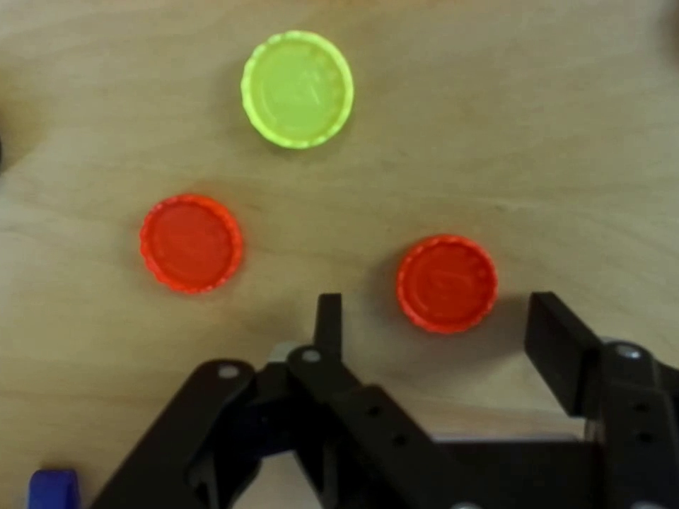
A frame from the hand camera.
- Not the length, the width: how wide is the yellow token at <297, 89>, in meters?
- 0.033 meters
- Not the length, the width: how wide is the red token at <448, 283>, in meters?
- 0.032 meters
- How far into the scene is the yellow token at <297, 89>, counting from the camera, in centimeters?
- 15.2 centimeters
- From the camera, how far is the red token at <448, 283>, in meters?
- 0.166 meters
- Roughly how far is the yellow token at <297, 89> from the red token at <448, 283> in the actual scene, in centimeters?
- 7.6 centimeters
